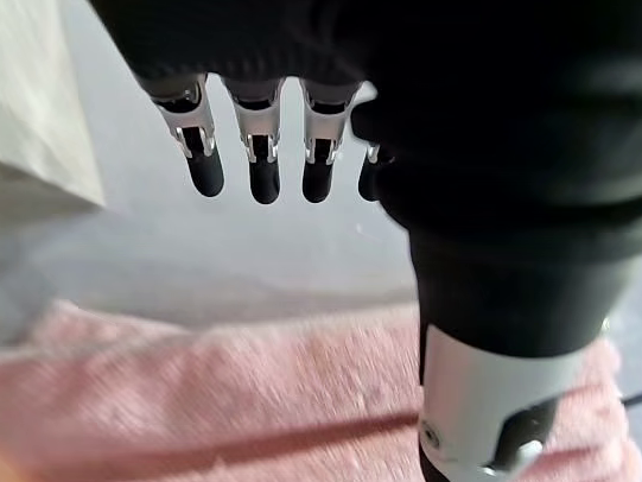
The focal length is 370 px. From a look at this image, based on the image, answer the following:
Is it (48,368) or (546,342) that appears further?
(48,368)

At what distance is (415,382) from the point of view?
18.2 centimetres

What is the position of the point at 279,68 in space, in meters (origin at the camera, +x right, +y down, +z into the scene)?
(-0.008, -0.034, 0.077)

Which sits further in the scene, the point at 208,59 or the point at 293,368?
the point at 293,368

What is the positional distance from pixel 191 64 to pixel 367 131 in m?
0.040

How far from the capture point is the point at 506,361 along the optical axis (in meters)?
0.068

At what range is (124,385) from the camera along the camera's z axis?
174 mm

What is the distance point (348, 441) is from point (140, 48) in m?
0.170

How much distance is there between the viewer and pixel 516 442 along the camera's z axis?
77 millimetres

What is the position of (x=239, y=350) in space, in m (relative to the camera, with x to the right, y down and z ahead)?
(-0.041, 0.054, 0.180)

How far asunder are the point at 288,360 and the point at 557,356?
13.5 cm

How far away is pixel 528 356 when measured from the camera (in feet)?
0.218

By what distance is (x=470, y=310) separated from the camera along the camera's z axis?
68 millimetres

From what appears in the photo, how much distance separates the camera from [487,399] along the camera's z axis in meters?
0.074

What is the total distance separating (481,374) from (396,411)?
121 mm

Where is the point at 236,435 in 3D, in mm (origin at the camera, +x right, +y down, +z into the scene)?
(-40, 93, 170)

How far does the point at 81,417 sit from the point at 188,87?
163 mm

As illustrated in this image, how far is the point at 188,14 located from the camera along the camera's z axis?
6.7cm

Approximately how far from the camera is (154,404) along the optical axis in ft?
0.572

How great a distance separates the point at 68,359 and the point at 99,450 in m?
0.046

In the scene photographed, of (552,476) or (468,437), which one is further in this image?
(552,476)
